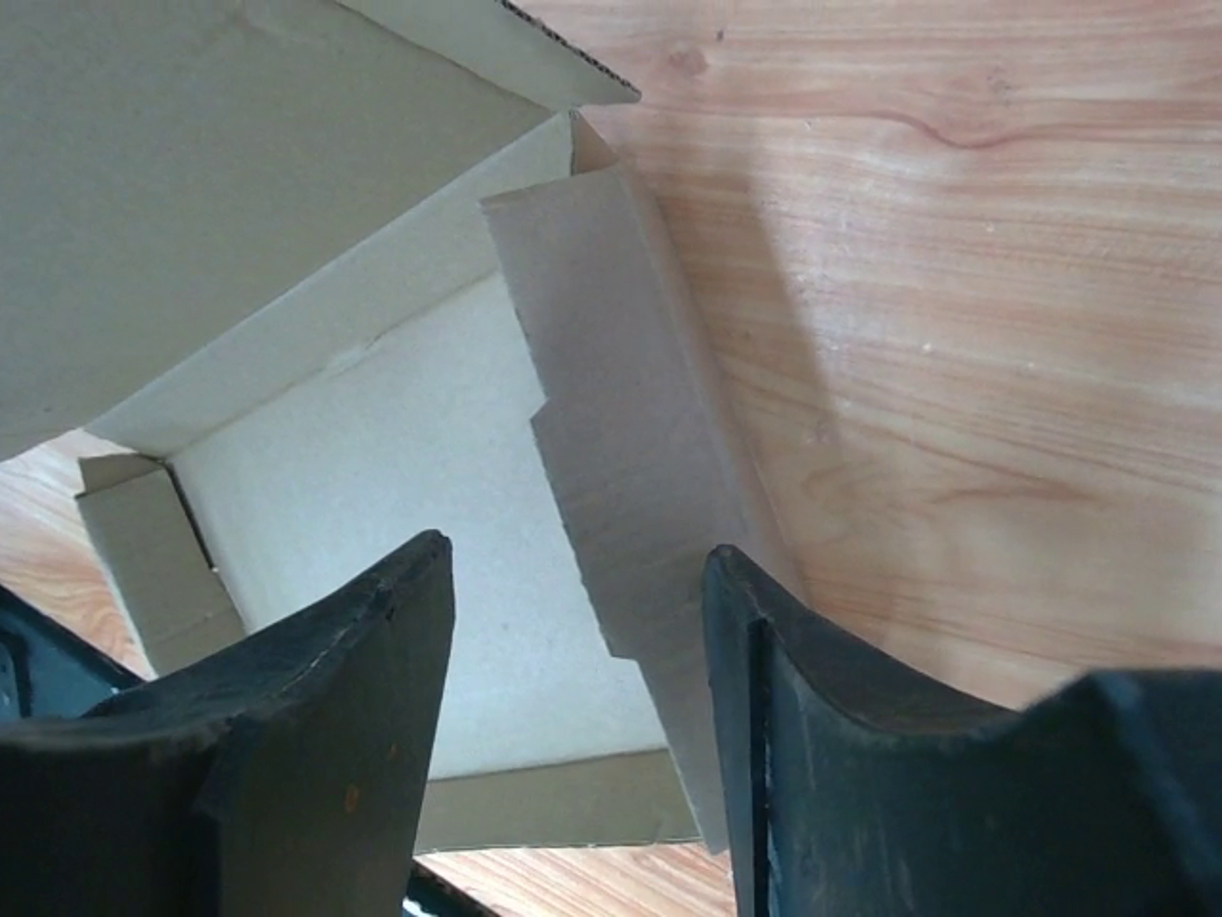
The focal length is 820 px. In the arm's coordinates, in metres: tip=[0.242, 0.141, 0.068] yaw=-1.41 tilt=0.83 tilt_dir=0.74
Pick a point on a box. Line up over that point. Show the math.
Box: pixel (270, 220)
Spot straight below the gripper: (576, 552)
Error right in the image ≈ -0.069 m
Error up in the image ≈ 0.061 m
Image right, in the arm's axes = (cos(yaw), sin(yaw)) = (cos(-1.41), sin(-1.41)) = (0.160, -0.987)
Image up, in the arm's axes = (-sin(yaw), cos(yaw)) = (0.987, 0.160)
Move = error right × image right + error up × image up = -0.069 × (0.160, -0.987) + 0.061 × (0.987, 0.160) = (0.049, 0.078) m
New position = tip + move = (0.242, 0.141) + (0.049, 0.078) = (0.291, 0.219) m
Distance to move = √(0.049² + 0.078²) = 0.092 m
Lined up before the move (within 0.02 m)? 0.092 ≥ 0.02, so no
